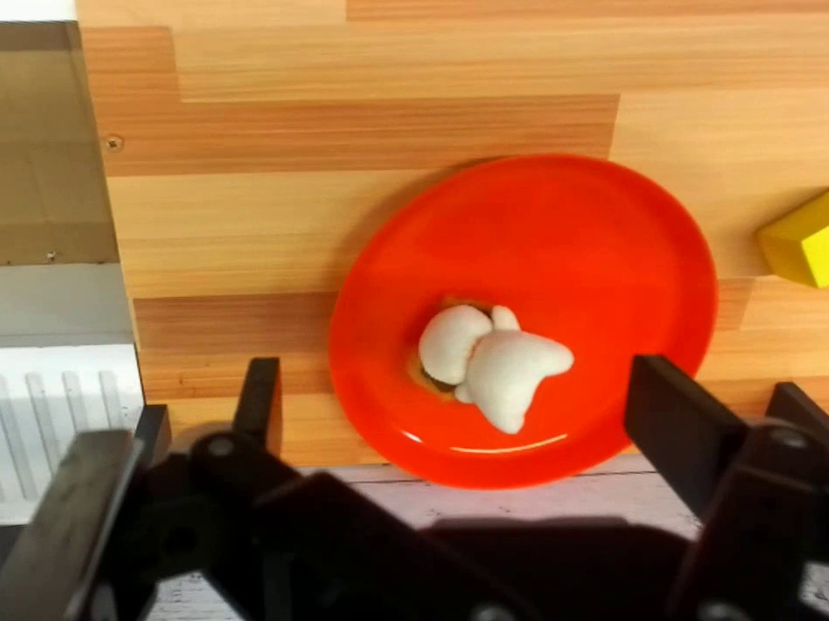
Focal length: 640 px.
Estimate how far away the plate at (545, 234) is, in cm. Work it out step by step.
Real span ≈ 18.0 cm
Opposite edges: (390, 461), (649, 179)
Span in the image = √((649 - 390)² + (461 - 179)²) = 383 px
Depth = focal length · real span / span in the image = 640 · 18.0 / 383 = 30.1 cm
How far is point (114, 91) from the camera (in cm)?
26.6
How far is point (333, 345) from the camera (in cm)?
30.8
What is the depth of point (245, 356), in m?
0.331
